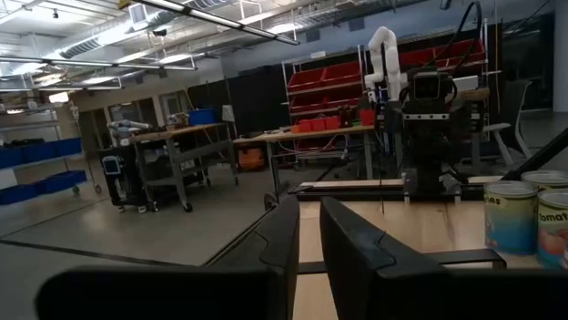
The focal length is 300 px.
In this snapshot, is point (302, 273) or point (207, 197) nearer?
point (302, 273)

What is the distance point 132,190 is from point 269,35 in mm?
3315

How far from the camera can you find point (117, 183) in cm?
386.4

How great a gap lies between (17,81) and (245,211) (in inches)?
178.70

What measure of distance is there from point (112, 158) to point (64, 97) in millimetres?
2356

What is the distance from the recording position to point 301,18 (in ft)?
16.19

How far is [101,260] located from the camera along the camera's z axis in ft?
8.54

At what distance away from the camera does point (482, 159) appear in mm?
2575

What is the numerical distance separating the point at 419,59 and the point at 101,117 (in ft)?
16.84

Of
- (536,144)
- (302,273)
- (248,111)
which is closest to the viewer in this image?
(302,273)

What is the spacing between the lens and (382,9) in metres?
4.65

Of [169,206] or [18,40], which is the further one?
[18,40]

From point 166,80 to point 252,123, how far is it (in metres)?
2.27

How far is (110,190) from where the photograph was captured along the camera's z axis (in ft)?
12.58

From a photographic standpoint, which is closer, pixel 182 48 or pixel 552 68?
pixel 552 68

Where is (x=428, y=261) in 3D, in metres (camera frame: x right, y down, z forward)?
(0.031, 0.022, 0.062)

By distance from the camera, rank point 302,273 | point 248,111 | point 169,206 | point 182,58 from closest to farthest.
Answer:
point 302,273
point 169,206
point 248,111
point 182,58

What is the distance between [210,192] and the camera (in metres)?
4.15

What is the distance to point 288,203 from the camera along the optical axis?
0.320 feet

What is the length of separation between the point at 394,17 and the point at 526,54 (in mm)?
1900

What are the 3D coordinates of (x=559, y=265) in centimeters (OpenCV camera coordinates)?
(36.9, 14.2, 38.5)

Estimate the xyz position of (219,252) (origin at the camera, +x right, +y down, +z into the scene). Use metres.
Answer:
(-0.122, 0.178, 0.563)

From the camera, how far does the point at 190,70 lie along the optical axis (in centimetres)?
534.6
